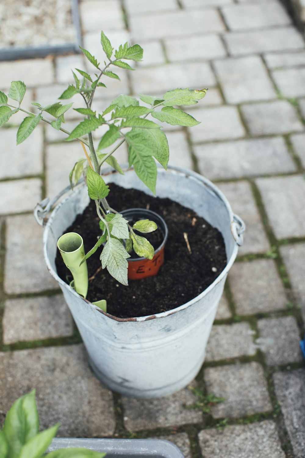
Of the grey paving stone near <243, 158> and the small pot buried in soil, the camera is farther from the grey paving stone.
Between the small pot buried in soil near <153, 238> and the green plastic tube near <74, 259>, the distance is 16.5 centimetres.
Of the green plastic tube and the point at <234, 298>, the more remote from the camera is the point at <234, 298>.
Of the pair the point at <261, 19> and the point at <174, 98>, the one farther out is the point at <261, 19>.
